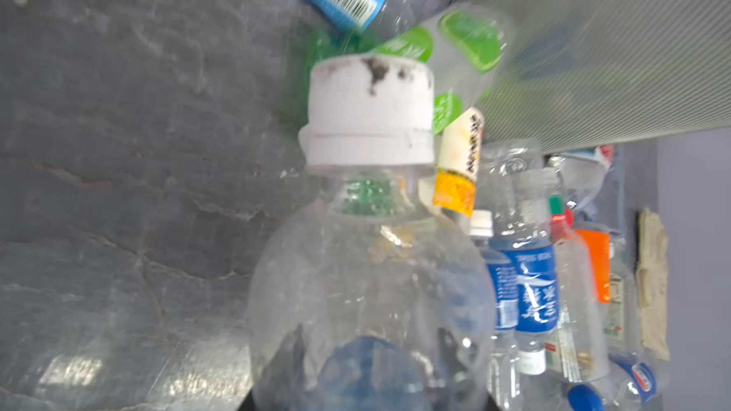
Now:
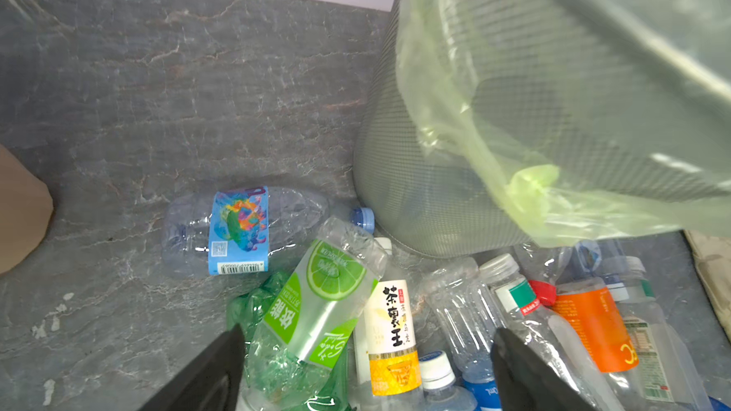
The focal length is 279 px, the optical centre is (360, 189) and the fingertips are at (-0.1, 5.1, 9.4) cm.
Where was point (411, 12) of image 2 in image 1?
out of view
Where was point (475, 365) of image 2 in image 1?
[510, 235]
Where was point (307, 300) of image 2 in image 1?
[442, 46]
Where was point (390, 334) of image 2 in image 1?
[466, 158]
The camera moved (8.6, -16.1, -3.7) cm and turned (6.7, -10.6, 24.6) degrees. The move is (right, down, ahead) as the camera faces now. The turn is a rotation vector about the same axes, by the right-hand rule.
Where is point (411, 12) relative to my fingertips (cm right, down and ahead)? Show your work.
Match in image 1: out of view, so can't triangulate
Estimated depth ≈ 13.4 cm
Right of the camera ≈ 2.4 cm
Down from the camera ≈ -8.0 cm
Offset = (right, down, depth) - fingertips = (2.4, -8.0, 13.4) - (-0.1, 5.1, 9.4) = (2.5, -13.1, 4.0) cm
Between the fingers? no
